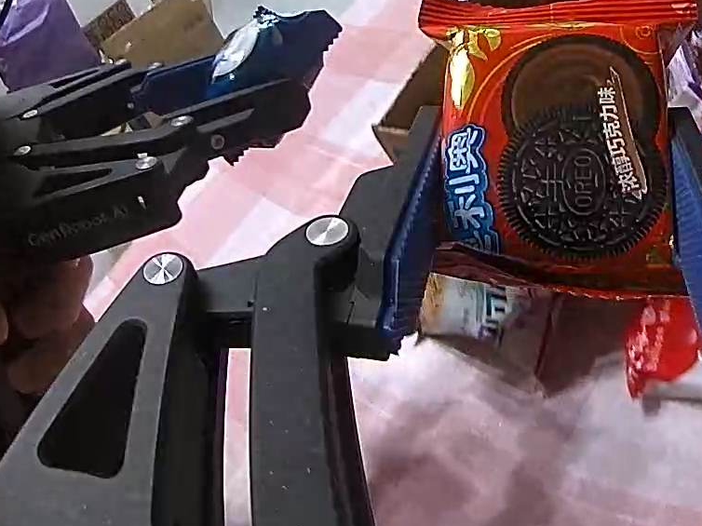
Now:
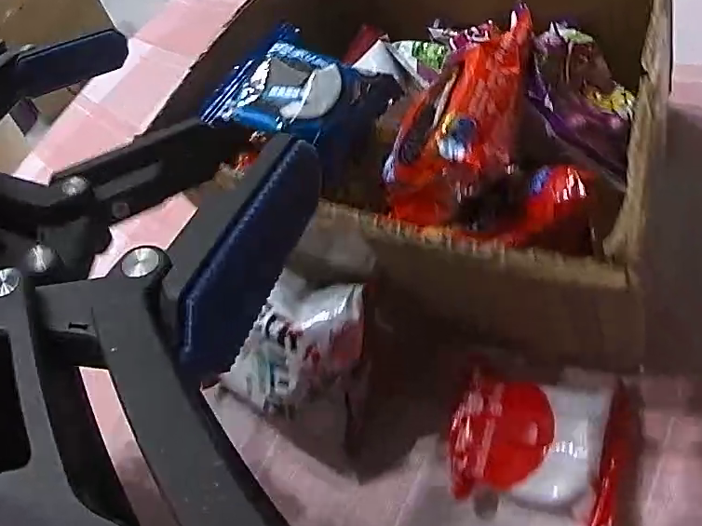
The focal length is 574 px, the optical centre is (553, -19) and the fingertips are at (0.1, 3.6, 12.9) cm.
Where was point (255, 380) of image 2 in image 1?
[472, 310]
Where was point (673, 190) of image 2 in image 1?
out of view
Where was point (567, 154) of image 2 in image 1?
out of view
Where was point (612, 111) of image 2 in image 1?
out of view
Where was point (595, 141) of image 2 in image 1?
out of view
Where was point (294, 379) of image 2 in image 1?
[509, 306]
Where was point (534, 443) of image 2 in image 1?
[694, 344]
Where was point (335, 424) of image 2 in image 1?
[531, 350]
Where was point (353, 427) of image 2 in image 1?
[544, 353]
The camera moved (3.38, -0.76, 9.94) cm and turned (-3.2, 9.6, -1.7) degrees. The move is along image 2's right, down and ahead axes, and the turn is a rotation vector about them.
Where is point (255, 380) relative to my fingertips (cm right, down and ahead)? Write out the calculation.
Match in image 1: (472, 310)
Lens distortion: too large to triangulate
Estimated depth ~ 18.3 cm
Right of the camera ~ -13.3 cm
Down from the camera ~ 17.8 cm
Offset = (right, down, depth) - fingertips = (-13.3, 17.8, 18.3) - (0.1, 3.6, 12.9) = (-13.4, 14.2, 5.4) cm
Between the fingers? no
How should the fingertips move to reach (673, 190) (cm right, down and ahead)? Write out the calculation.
Match in image 1: out of view, so can't triangulate
Estimated depth ~ 31.0 cm
Right of the camera ~ 6.9 cm
Down from the camera ~ 12.0 cm
Offset = (right, down, depth) - fingertips = (6.9, 12.0, 31.0) - (0.1, 3.6, 12.9) = (6.8, 8.4, 18.1) cm
Between the fingers? no
